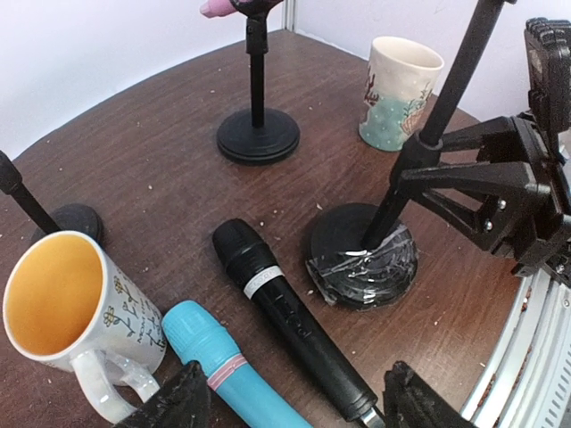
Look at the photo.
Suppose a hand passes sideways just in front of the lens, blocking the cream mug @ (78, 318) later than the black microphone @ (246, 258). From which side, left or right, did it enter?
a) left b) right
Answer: b
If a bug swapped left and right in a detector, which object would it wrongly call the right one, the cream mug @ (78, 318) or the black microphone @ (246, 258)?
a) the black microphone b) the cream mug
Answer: b
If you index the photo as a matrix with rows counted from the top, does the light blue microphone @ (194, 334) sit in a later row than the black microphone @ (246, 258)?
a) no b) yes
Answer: b
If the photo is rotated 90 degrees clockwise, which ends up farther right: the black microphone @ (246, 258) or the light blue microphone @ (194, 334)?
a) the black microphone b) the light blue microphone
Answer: a
